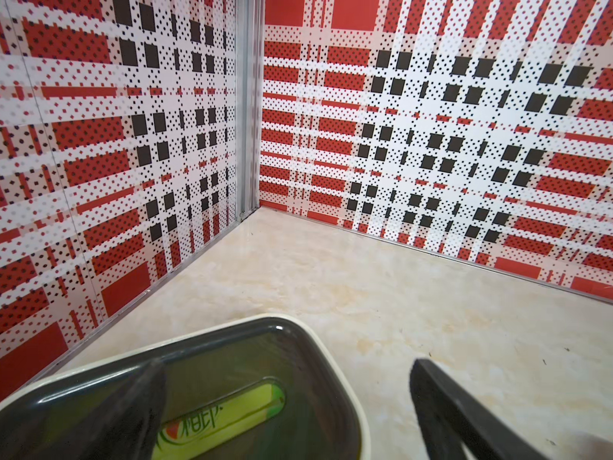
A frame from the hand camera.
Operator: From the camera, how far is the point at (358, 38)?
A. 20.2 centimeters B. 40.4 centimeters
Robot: B
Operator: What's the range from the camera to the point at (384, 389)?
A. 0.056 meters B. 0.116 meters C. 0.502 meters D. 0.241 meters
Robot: D
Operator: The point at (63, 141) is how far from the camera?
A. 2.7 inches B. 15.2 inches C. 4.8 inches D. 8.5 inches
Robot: D
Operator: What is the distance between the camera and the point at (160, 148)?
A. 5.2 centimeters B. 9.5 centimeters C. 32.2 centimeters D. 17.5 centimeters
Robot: C
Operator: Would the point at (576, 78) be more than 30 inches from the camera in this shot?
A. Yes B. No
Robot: B
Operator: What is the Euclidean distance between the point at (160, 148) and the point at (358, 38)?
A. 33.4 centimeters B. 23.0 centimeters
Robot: A
